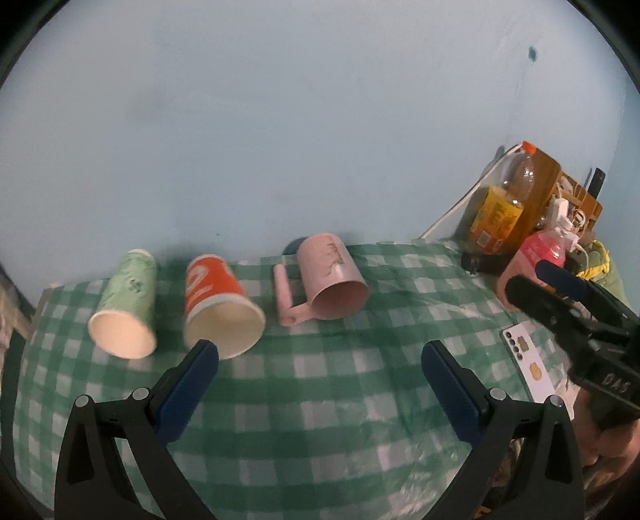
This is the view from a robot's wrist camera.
- What distance is there between the spot at pixel x=246, y=311 and the spot at pixel x=418, y=116?
a. 0.336 m
b. 0.493 m
- a. 0.336 m
- Give me the range from the camera to the spot at pixel x=408, y=236.
a. 0.641 m
b. 1.306 m
c. 0.915 m
d. 0.449 m
- d. 0.449 m
- How far does the spot at pixel x=208, y=103 lie from the point of view of this shot?
a. 0.103 m
b. 0.053 m
c. 0.202 m
- c. 0.202 m
- Which of the spot at pixel x=477, y=342 and the spot at pixel x=233, y=71 is the camera farther from?
a. the spot at pixel x=477, y=342
b. the spot at pixel x=233, y=71
- a. the spot at pixel x=477, y=342
- distance camera the spot at pixel x=293, y=160
a. 0.286 m
b. 0.806 m
c. 0.480 m
- a. 0.286 m
- Please tell me the depth of the spot at pixel x=418, y=116 as seen from the camera.
a. 0.274 m
b. 0.179 m
- a. 0.274 m
- How much distance separates the camera from the spot at pixel x=246, y=311?
a. 0.493 m
b. 0.242 m
- b. 0.242 m
- Taking depth into account, what's the distance between the spot at pixel x=408, y=236 and the spot at pixel x=293, y=160?
a. 0.890 m
b. 0.491 m
c. 0.271 m
- c. 0.271 m
